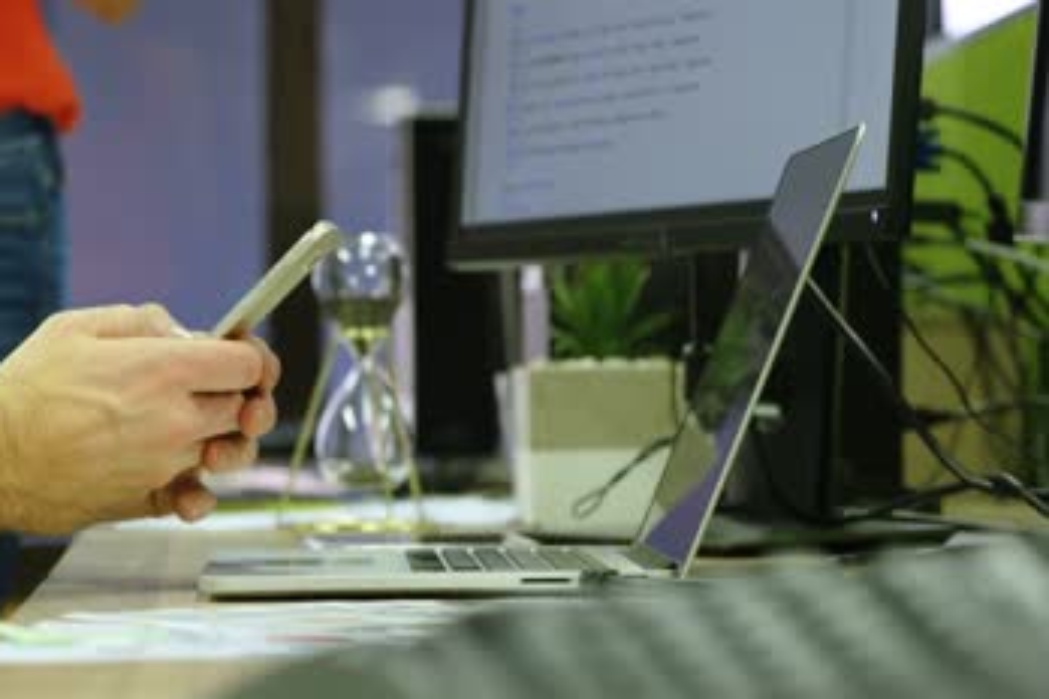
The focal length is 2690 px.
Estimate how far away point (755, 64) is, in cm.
139.6
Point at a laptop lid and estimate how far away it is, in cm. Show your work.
Position in the image: (746, 354)
Endpoints: (655, 564), (860, 125)
Size in pixels = √((860 − 655)² + (564 − 125)²) = 485 px
Actual size ≈ 21.2 cm
Depth = focal length × actual size / size in pixels = 2690 × 21.2 / 485 = 117.6 cm
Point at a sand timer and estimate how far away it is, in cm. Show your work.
Position in the image: (366, 381)
Endpoints: (360, 236), (372, 528)
Size in pixels = √((372 − 360)² + (528 − 236)²) = 292 px
Actual size ≈ 18.0 cm
Depth = focal length × actual size / size in pixels = 2690 × 18.0 / 292 = 165.8 cm
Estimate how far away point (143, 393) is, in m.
1.223
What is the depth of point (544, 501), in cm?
152.1
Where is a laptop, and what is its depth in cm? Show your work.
Position in the image: (673, 486)
Endpoints: (209, 595), (860, 143)
Size in pixels = √((860 − 209)² + (595 − 143)²) = 793 px
Actual size ≈ 34.2 cm
Depth = focal length × actual size / size in pixels = 2690 × 34.2 / 793 = 116.0 cm
